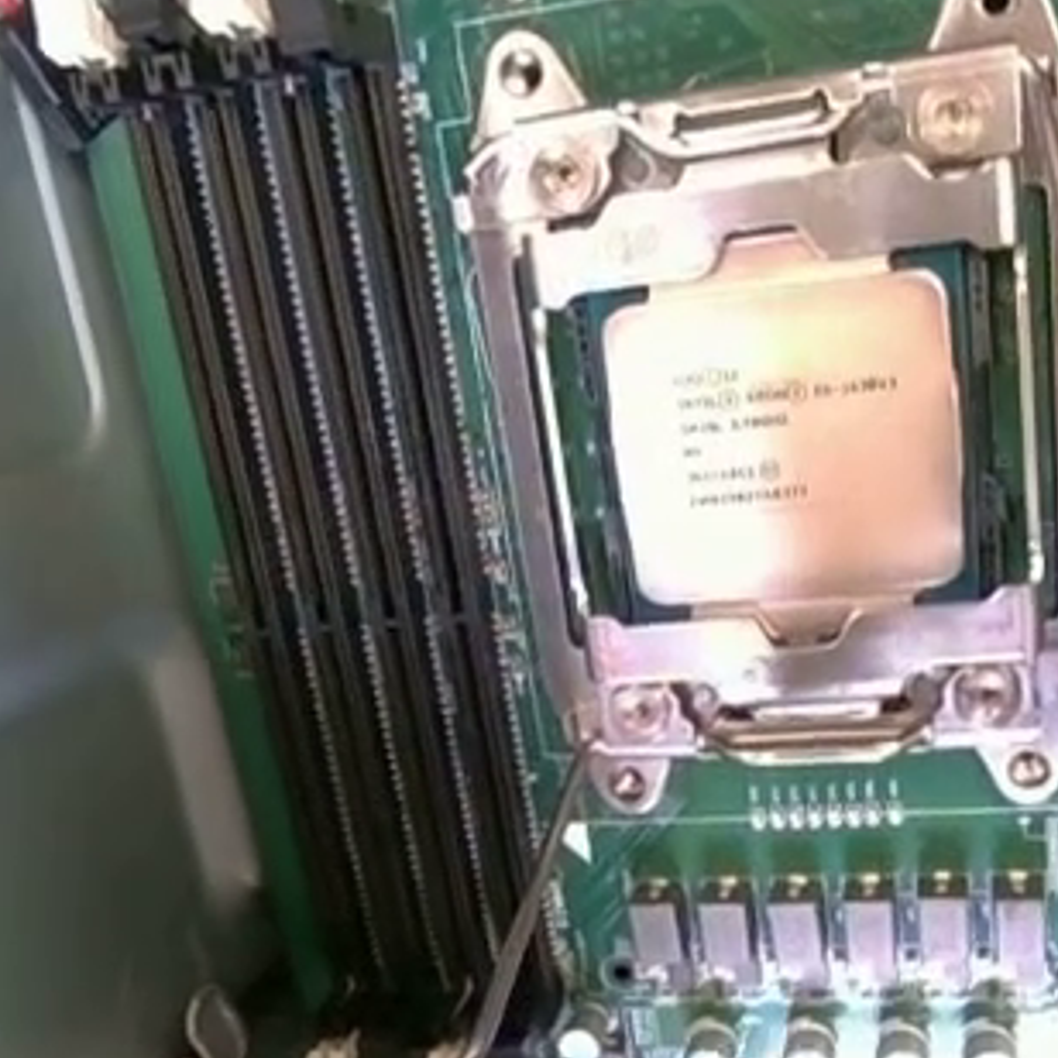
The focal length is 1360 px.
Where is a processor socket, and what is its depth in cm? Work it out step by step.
Location: (736, 252)
Endpoints: (760, 82), (875, 756)
Size in pixels = sqrt((875 - 760)**2 + (756 - 82)**2) = 684 px
Physical size ~ 8.5 cm
Distance from the camera = focal length * physical size / size in pixels = 1360 * 8.5 / 684 = 16.9 cm
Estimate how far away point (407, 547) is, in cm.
19.3
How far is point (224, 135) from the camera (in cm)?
17.4
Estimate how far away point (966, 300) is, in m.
0.161
